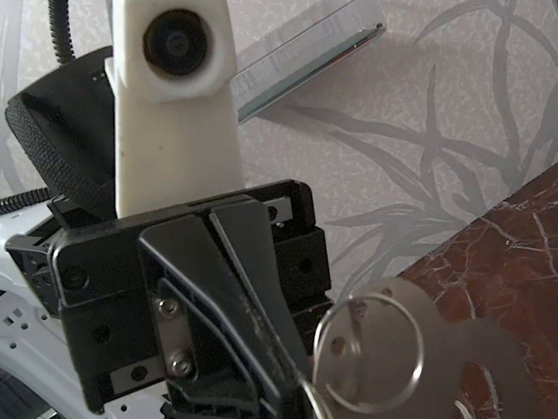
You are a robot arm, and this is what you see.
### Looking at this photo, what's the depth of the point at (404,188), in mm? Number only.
771

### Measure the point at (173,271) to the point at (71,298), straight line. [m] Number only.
0.041

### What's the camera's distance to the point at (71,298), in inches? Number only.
6.2

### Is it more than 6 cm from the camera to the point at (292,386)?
Yes

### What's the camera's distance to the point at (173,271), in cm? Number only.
14.1

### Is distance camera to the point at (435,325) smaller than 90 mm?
No

